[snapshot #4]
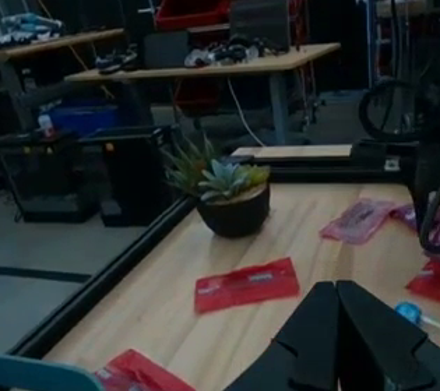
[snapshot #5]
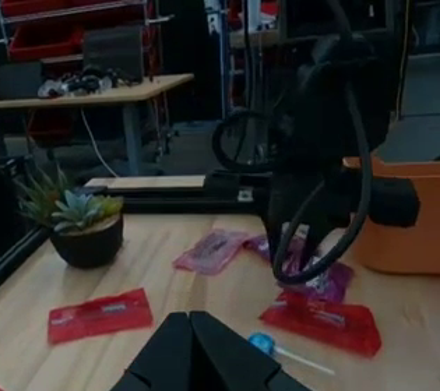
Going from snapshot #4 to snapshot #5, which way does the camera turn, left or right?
Right.
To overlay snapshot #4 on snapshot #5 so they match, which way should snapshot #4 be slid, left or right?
Left.
